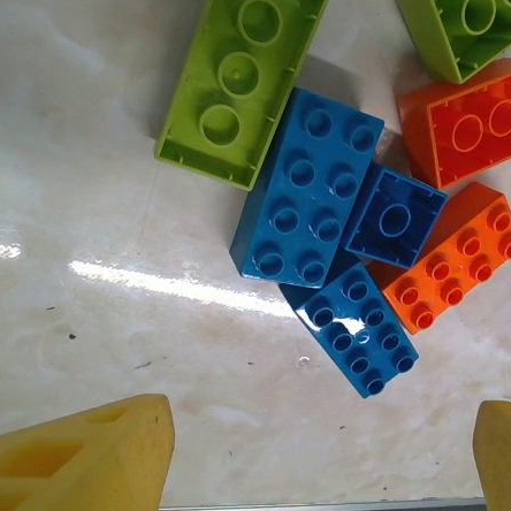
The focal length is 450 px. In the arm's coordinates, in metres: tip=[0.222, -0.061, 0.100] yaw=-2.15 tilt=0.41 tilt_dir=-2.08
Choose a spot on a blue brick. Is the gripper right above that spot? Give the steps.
Blue brick: at (299, 201)
Going straight down, the gripper lands at: (241, 275)
Gap right in the image ≈ 0.022 m
Gap up in the image ≈ 0.024 m
Image right, in the arm's axes = (cos(yaw), sin(yaw)) = (cos(-2.15), sin(-2.15)) = (-0.547, -0.837)
Image up, in the arm's axes = (-sin(yaw), cos(yaw)) = (0.837, -0.547)
Move = gap right × image right + gap up × image up = 0.022 × (-0.547, -0.837) + 0.024 × (0.837, -0.547) = (0.008, -0.032) m
Target = tip + move = (0.222, -0.061) + (0.008, -0.032) = (0.230, -0.093) m
Distance to move = √(0.008² + (-0.032)²) = 0.033 m
Lined up (within 0.02 m)? 0.033 ≥ 0.02, so no
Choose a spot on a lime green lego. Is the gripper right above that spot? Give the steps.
Lime green lego: at (258, 23)
Going straight down, the gripper lands at: (241, 275)
Gap right in the image ≈ 0.013 m
Gap up in the image ≈ 0.078 m
Image right, in the arm's axes = (cos(yaw), sin(yaw)) = (cos(-2.15), sin(-2.15)) = (-0.547, -0.837)
Image up, in the arm's axes = (-sin(yaw), cos(yaw)) = (0.837, -0.547)
Move = gap right × image right + gap up × image up = 0.013 × (-0.547, -0.837) + 0.078 × (0.837, -0.547) = (0.058, -0.054) m
Target = tip + move = (0.222, -0.061) + (0.058, -0.054) = (0.280, -0.115) m
Distance to move = √(0.058² + (-0.054)²) = 0.079 m
Lined up (within 0.02 m)? 0.079 ≥ 0.02, so no
